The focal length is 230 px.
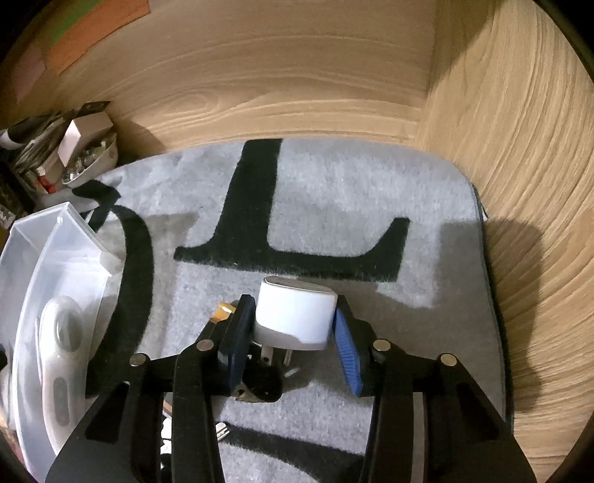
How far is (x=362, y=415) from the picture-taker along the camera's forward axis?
96 mm

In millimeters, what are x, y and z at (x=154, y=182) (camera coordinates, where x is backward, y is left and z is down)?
(-214, 150, -71)

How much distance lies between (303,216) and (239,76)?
0.625 ft

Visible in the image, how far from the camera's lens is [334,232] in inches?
6.50

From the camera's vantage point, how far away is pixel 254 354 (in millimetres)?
99

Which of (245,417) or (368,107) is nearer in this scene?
(245,417)

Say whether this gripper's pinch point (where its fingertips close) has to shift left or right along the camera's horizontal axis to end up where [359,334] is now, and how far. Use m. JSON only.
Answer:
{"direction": "right", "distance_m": 0.026}

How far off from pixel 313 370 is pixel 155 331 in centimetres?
10.7

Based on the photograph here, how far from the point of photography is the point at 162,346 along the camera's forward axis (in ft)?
0.408

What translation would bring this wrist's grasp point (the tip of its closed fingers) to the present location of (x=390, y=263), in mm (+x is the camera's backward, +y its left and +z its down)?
(-18, -67, -25)

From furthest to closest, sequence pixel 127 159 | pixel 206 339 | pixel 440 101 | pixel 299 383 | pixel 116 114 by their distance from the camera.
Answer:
pixel 127 159, pixel 116 114, pixel 440 101, pixel 299 383, pixel 206 339

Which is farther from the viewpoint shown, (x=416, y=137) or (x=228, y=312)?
(x=416, y=137)

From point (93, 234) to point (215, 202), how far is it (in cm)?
11.3

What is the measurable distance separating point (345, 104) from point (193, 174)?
19.3cm

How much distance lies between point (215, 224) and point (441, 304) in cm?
17.7

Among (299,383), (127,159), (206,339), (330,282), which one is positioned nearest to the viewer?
(206,339)

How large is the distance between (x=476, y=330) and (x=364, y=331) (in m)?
0.102

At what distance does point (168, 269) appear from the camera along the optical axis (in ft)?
0.513

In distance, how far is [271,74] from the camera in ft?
0.678

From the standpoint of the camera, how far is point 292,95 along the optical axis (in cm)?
22.9

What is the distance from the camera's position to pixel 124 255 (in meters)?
0.166

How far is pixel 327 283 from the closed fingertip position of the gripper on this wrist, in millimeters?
29

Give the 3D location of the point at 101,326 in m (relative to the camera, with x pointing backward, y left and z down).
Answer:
(-0.130, 0.153, 0.064)

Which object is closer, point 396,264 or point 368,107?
point 396,264

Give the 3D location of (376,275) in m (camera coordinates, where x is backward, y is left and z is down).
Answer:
(-0.144, -0.056, 0.019)

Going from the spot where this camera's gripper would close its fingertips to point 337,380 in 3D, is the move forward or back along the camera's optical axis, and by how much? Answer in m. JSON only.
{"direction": "back", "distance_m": 0.019}

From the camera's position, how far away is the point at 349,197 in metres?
0.177
